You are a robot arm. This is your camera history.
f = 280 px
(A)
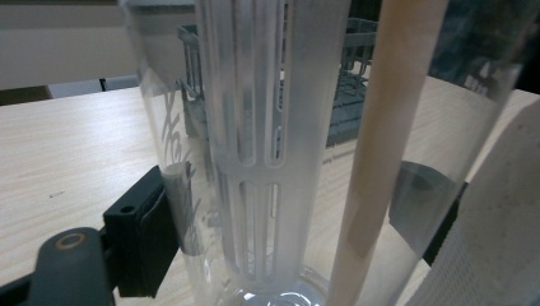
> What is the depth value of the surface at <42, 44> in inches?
47.0
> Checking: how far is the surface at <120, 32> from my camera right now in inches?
52.0
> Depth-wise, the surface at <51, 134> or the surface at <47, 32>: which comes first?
surface at <51, 134>
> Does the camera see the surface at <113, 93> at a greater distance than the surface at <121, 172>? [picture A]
Yes.
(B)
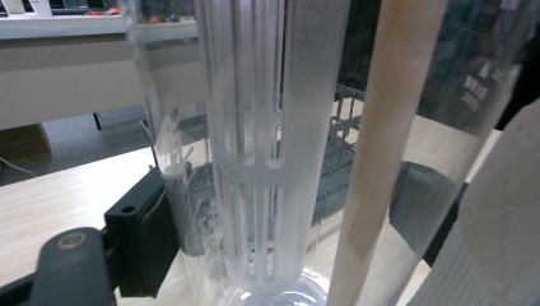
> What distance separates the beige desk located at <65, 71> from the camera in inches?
48.8
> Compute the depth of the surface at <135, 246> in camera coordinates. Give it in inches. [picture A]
2.7
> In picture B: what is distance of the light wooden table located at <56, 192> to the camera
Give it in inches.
12.3
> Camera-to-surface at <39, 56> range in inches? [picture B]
45.9
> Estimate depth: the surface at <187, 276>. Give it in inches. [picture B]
8.7
